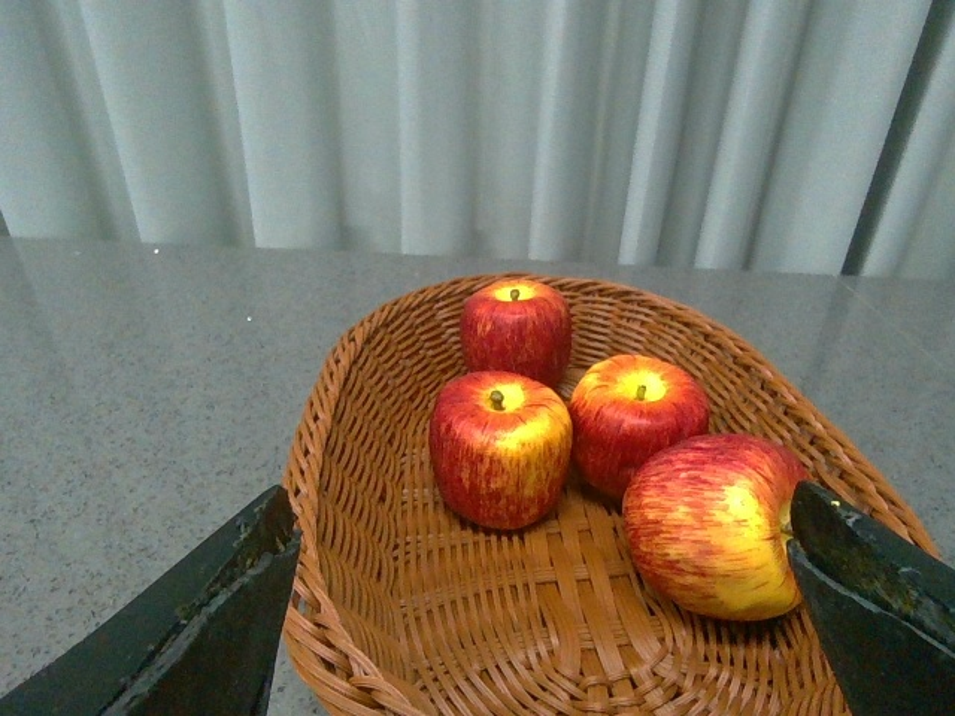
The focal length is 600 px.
Query: the basket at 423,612 relative to the jaws, all three axes please
(in inches) Number only. Use signs: + is right and up and forward.
Result: (-1.2, -5.6, 3.4)
Query: Measure the sideways offset of the red-yellow apple at 634,406 from the jaws. (in inches) Number only. Use signs: + is right.
Result: 2.5
Query: Give me the fingertip distance to the red apple at 499,431. (in inches) Number only.
Result: 6.3
Query: would 8 inches of forward travel leave the gripper short of the red-yellow apple at 634,406
(Y/N)
Result: N
